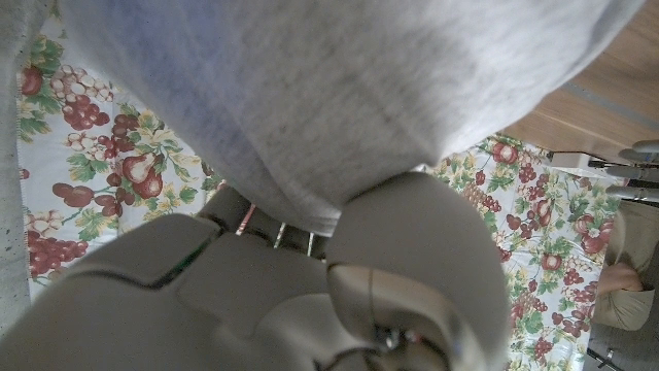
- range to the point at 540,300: 79 cm.
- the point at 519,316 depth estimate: 77 cm.
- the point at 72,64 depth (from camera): 42 cm.
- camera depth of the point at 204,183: 50 cm.
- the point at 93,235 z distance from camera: 47 cm.
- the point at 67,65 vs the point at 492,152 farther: The point at 492,152.
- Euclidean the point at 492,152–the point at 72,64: 100 cm.
